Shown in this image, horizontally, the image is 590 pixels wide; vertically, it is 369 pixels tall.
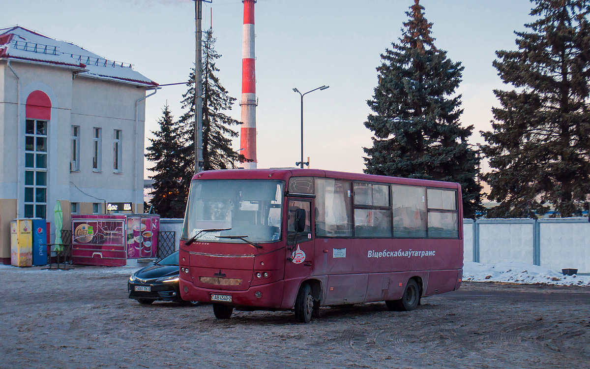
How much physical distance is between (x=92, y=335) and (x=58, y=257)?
62.2ft

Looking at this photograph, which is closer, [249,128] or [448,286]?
[448,286]

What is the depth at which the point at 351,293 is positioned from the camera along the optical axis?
13.4 meters

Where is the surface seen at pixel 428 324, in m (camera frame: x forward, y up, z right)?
(12.31, -2.56, 2.45)

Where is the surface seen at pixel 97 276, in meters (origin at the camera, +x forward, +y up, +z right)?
(24.94, -3.40, -7.33)

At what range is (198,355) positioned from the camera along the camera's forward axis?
8.79 metres

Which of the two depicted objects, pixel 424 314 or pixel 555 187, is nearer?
pixel 424 314

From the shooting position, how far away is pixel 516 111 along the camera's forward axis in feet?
120

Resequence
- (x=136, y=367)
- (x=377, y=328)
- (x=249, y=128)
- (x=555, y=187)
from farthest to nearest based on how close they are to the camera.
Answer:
(x=249, y=128) > (x=555, y=187) > (x=377, y=328) > (x=136, y=367)

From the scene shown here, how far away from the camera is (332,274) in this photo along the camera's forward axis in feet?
42.2

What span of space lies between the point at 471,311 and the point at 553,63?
26.3m

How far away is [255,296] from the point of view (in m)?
11.5

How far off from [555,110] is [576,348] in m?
28.5

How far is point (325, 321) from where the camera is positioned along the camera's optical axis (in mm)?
12773

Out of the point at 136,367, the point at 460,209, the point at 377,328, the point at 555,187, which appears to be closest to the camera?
the point at 136,367

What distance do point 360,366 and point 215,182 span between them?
532 cm

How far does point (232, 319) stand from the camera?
1297 cm

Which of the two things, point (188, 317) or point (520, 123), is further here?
point (520, 123)

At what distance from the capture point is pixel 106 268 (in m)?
29.0

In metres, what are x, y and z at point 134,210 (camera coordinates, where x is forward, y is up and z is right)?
(36.88, -1.41, -8.79)

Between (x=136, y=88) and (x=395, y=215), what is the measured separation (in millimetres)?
25510

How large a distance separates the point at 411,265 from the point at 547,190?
81.4 feet

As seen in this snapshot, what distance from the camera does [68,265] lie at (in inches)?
1221
